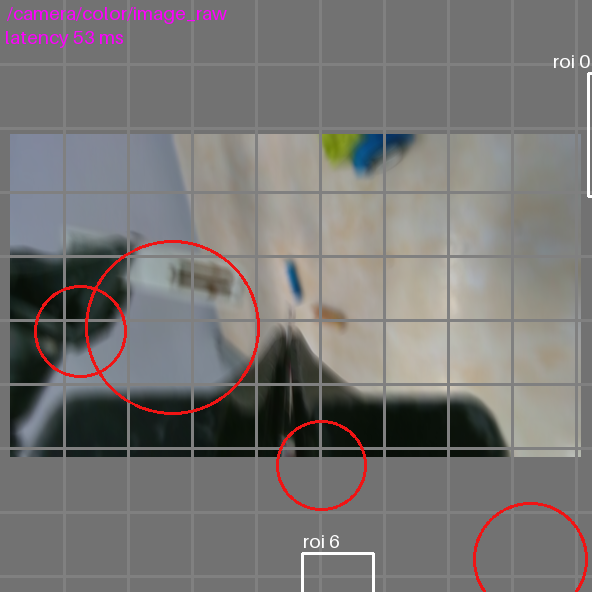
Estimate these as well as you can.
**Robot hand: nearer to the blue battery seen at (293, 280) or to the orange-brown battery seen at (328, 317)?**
Of the blue battery seen at (293, 280) and the orange-brown battery seen at (328, 317), the one the claw is nearest to is the orange-brown battery.

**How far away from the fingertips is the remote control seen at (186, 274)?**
The remote control seen at (186, 274) lies roughly 132 millimeters from the fingertips.

